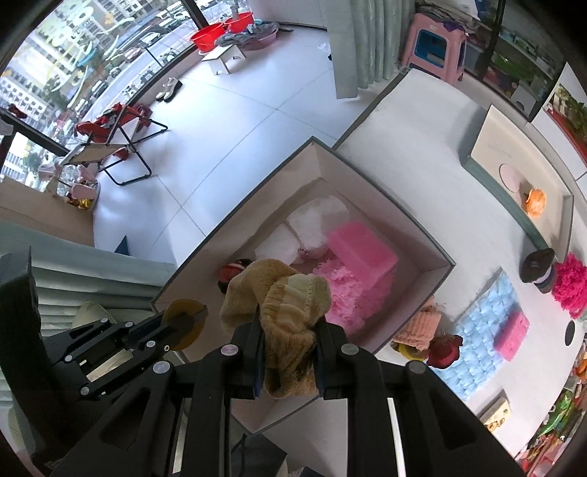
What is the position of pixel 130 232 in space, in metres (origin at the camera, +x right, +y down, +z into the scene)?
(-0.982, -0.111, 1.163)

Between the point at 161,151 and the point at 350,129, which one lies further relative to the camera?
the point at 161,151

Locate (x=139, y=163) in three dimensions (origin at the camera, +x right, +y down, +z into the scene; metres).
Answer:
(-1.064, -0.624, 1.283)

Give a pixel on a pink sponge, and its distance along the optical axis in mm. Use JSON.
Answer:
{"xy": [363, 249], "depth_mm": 216}

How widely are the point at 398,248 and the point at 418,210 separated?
0.07m

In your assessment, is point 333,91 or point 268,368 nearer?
point 268,368

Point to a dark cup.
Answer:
(537, 264)

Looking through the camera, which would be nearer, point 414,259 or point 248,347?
point 248,347

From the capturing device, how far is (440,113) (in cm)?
29.4

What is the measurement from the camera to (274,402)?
266 millimetres

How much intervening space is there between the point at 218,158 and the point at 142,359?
115.2cm

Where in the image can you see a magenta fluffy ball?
[570,286]

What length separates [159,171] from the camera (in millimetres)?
1194

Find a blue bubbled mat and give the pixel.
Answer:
(484, 322)

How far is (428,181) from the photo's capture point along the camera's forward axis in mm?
282

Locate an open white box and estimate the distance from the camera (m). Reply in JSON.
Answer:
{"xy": [433, 253], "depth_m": 0.194}

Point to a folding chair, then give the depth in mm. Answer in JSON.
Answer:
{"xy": [121, 146], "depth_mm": 948}

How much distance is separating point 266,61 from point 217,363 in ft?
5.96

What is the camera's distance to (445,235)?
0.864 feet

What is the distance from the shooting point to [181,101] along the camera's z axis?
132.7 centimetres

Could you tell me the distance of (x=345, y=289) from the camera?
0.719 feet

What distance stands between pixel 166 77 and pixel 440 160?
226.7 cm

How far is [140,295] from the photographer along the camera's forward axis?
79.2cm
